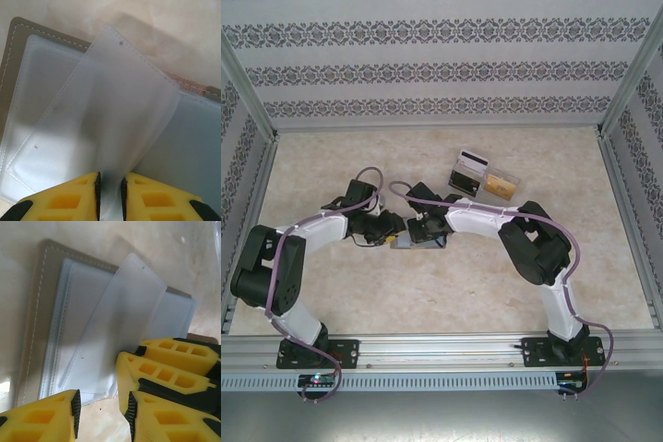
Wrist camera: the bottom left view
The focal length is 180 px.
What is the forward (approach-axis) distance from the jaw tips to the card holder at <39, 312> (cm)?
Around 2.2 centimetres.
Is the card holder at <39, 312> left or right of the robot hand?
Left.
